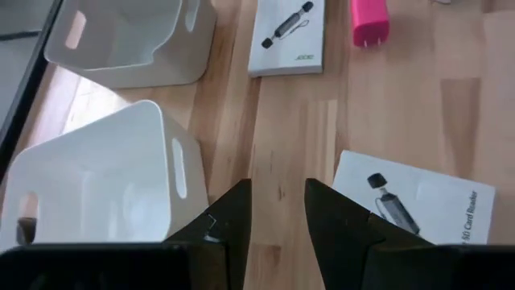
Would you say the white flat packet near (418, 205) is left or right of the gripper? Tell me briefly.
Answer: Right, as far as I can tell.
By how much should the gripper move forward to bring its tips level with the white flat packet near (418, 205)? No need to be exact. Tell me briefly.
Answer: The white flat packet near (418, 205) is 9cm ahead.
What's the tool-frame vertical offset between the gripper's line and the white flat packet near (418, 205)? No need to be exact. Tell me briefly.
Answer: That's 6cm down, gripper frame.
